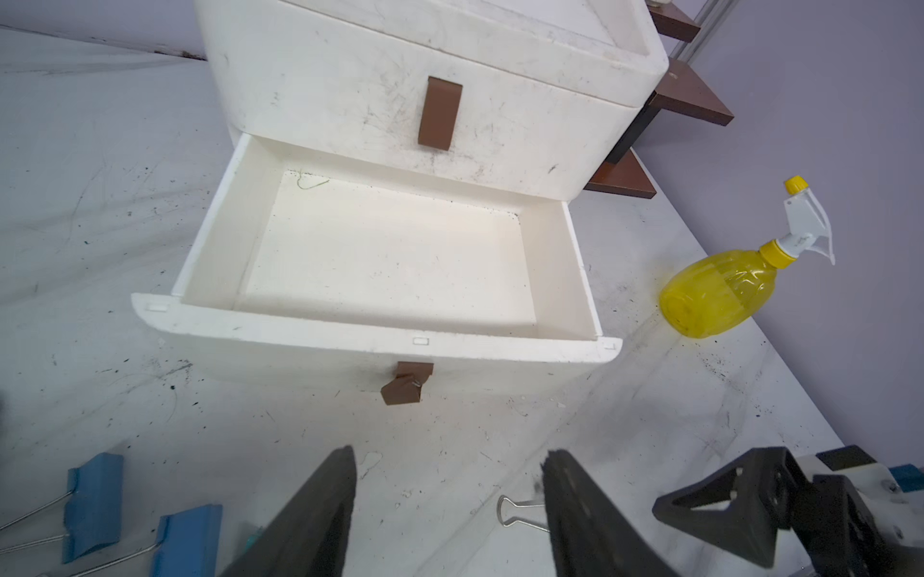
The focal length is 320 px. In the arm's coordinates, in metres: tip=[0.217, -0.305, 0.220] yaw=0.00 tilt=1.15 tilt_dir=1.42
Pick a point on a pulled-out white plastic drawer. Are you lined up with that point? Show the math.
Pulled-out white plastic drawer: pixel (354, 265)
Where the gripper would land, going straight down: (377, 517)
Error right in the picture ~ -0.049 m
Error up in the picture ~ 0.151 m
Picture right, in the arm's axes = (cos(yaw), sin(yaw)) = (cos(0.00), sin(0.00)) = (1.000, 0.000)
Picture up, in the arm's axes = (-sin(yaw), cos(yaw)) = (0.000, 1.000)
Move = error right * picture right + error up * picture up = -0.049 * (1.000, 0.000) + 0.151 * (0.000, 1.000) = (-0.049, 0.151) m
Target = tip + move = (0.217, -0.305) + (-0.049, 0.151) = (0.168, -0.154) m
Distance to move = sqrt((-0.049)**2 + 0.151**2) = 0.159 m
Lined up (within 0.02 m)? 0.159 >= 0.02, so no
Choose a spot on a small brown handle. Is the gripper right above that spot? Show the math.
Small brown handle: pixel (412, 373)
Where the gripper would land, going straight down: (377, 517)
Error right in the picture ~ -0.001 m
Error up in the picture ~ 0.058 m
Picture right, in the arm's axes = (cos(yaw), sin(yaw)) = (cos(0.00), sin(0.00)) = (1.000, 0.000)
Picture up, in the arm's axes = (-sin(yaw), cos(yaw)) = (0.000, 1.000)
Move = error right * picture right + error up * picture up = -0.001 * (1.000, 0.000) + 0.058 * (0.000, 1.000) = (-0.001, 0.058) m
Target = tip + move = (0.217, -0.305) + (-0.001, 0.058) = (0.216, -0.247) m
Distance to move = sqrt((-0.001)**2 + 0.058**2) = 0.058 m
Lined up (within 0.02 m)? 0.058 >= 0.02, so no
